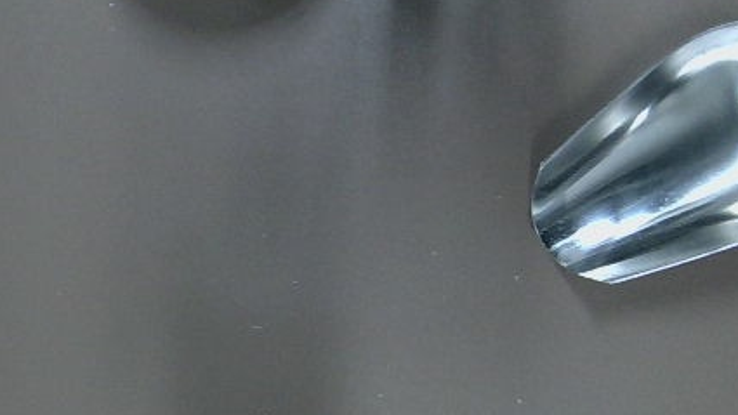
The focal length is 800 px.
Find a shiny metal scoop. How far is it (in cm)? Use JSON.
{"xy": [705, 157], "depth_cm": 38.4}
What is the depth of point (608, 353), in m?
0.406
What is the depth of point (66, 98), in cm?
45.4
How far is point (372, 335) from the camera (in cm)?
42.3
